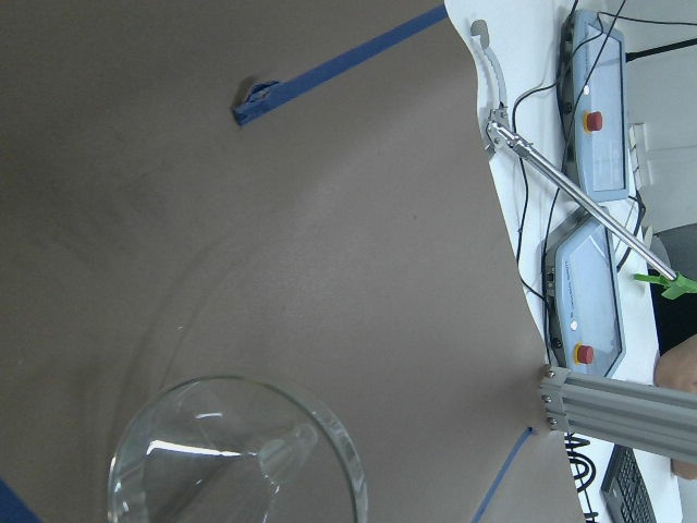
(1) How far off is the surface at [437, 309] from whoever took this picture? Measure in centimeters. No need to be exact. Reply in plain English.
Solution: The surface at [437, 309] sits about 41 centimetres away.
(2) Find the distance between the surface at [498, 63] and the camera. Measure in centimeters. No need to be exact. Reply in plain English.
Solution: Maybe 65 centimetres.
(3) What depth does the camera see the surface at [220, 253] at? Measure in centimeters. No need to be exact. Reply in plain English.
Solution: Approximately 26 centimetres.
(4) Please tell me the depth of the surface at [537, 218] as seen from the camera. Measure in centimeters. No need to be exact. Reply in plain English.
Solution: About 77 centimetres from the camera.
(5) Depth estimate for the surface at [240, 280], please. Measure in centimeters. No need to be exact. Reply in plain English.
Solution: 27 centimetres from the camera.
(6) What depth does the camera see the surface at [538, 213] at? Measure in centimeters. No need to be exact. Reply in plain English.
Solution: The surface at [538, 213] sits about 77 centimetres away.
(7) Report the point-to-point distance between the surface at [498, 63] and the surface at [399, 134]. Measure in centimeters. No need to be exact. Reply in plain English.
Solution: Estimated: 37 centimetres.
(8) distance from camera to the surface at [399, 134]? Measure in centimeters. No need to be exact. Reply in plain English.
Solution: Depth: 36 centimetres.
